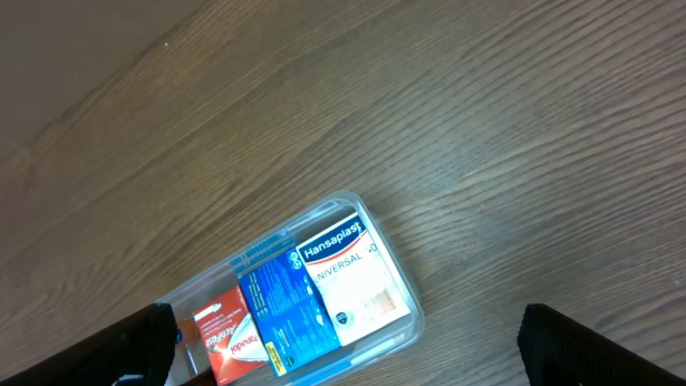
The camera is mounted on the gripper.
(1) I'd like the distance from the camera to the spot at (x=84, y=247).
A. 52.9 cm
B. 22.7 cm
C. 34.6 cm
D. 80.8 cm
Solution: A
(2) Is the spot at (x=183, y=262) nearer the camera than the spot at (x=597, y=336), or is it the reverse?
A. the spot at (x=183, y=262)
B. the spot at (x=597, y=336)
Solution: B
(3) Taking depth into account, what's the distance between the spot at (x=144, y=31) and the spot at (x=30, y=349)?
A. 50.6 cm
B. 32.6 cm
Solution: A
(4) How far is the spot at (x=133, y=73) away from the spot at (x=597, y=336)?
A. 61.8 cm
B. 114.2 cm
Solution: A
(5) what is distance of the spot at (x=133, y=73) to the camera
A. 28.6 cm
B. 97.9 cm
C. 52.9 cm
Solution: C
